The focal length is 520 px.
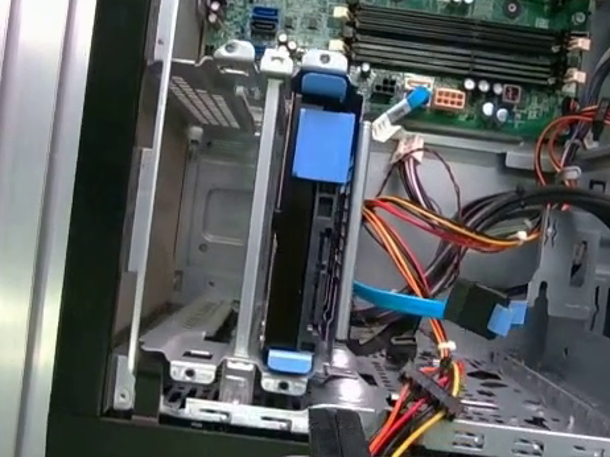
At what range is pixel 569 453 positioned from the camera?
0.19 meters

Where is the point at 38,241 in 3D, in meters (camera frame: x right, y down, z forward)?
(-0.182, 0.009, 0.353)

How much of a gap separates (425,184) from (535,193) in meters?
0.07

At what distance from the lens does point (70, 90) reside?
35.3cm

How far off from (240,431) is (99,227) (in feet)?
0.29

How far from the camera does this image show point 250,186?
350 mm

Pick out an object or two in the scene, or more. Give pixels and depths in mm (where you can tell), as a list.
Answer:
- metal drive cage [206,305]: 312 mm
- black power connector [429,390]: 184 mm
- blue data cable [456,301]
- motherboard [469,27]: 332 mm

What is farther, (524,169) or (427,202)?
(524,169)

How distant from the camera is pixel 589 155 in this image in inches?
12.12

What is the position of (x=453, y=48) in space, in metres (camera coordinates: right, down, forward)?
(0.095, -0.115, 0.333)

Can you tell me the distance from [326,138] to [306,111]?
0.01 m

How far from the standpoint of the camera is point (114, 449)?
0.18 meters

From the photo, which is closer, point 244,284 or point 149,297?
point 244,284

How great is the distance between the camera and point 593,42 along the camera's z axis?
1.143ft

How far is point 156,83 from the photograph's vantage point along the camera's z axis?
0.19 metres

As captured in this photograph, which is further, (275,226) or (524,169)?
(524,169)

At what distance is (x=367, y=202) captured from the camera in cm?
30.6

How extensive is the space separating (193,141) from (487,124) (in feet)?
0.64
